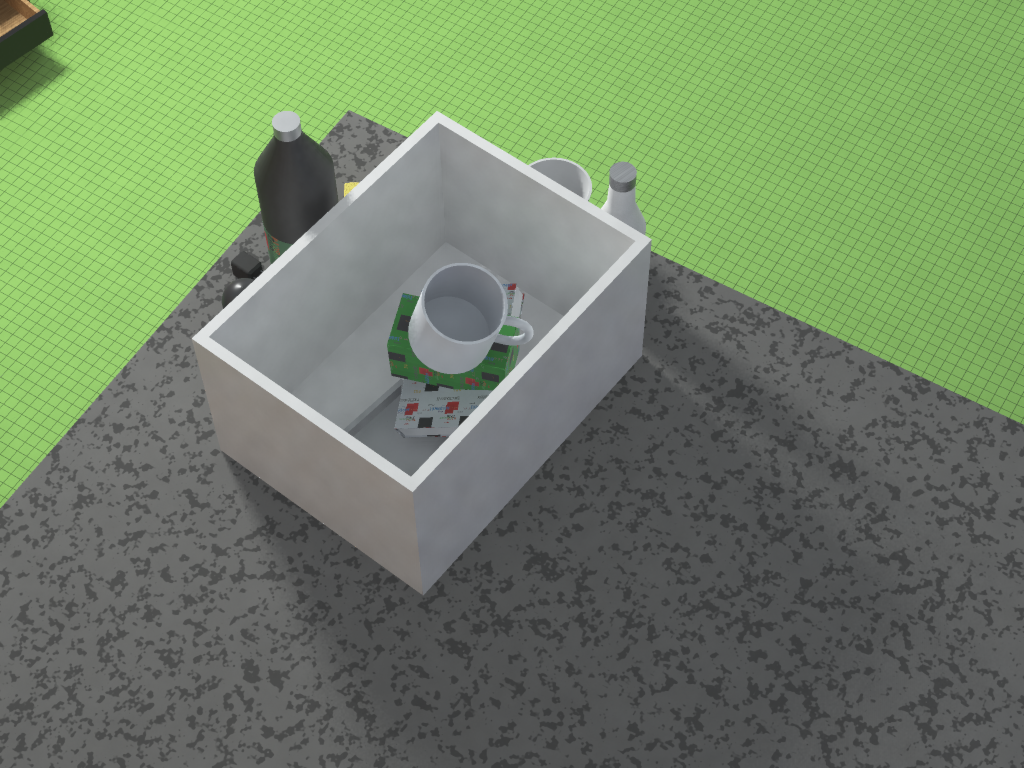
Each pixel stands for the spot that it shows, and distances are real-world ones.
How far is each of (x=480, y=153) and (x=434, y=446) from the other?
0.334m

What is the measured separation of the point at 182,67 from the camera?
3676mm

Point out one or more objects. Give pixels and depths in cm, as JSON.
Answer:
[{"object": "plug", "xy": [246, 266], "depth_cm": 224.2}]

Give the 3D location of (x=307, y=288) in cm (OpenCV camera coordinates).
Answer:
(-22.6, -10.5, 206.8)

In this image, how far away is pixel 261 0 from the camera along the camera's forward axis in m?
3.776

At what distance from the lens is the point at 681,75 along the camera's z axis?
3.653 m

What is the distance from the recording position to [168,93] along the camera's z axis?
11.935 ft

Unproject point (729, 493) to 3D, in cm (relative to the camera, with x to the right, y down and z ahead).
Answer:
(24.3, 12.2, 209.4)

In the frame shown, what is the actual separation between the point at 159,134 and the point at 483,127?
61.9 cm

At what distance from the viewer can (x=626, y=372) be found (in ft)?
7.171

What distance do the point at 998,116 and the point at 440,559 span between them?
1.999m

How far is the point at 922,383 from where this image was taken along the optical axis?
7.131ft

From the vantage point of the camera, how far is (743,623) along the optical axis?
2.004m

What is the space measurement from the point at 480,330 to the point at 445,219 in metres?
0.261

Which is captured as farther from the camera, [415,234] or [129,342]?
[129,342]

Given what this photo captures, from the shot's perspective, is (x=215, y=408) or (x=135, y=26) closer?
(x=215, y=408)

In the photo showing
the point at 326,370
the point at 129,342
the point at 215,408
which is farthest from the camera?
the point at 129,342

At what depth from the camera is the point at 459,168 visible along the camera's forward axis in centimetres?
215.0
